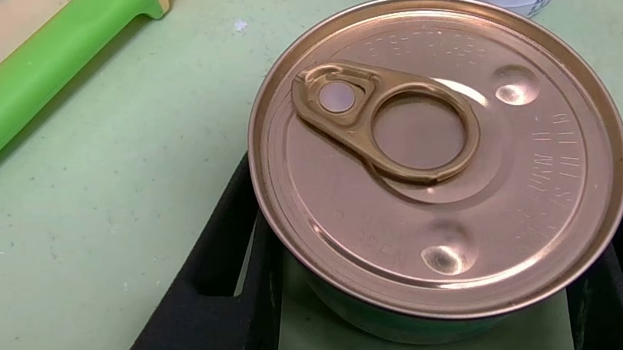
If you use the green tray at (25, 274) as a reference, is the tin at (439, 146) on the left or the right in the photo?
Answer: right
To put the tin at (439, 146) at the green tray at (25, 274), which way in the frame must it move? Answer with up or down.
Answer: down
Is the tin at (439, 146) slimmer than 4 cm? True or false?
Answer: false
